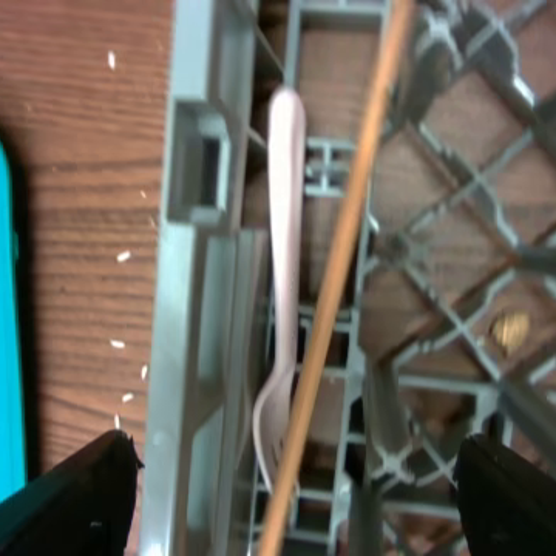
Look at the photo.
Along the viewing direction, how far away is the thin wooden chopstick?
[A] 4.7 centimetres
[B] 38.9 centimetres
[C] 9.5 centimetres
[D] 19.2 centimetres
D

As the gripper's camera sees it, which way, up or down, to aim at the thin wooden chopstick?
[A] down
[B] up
B

The thin wooden chopstick on the left side of the tool?
[A] No
[B] Yes
A

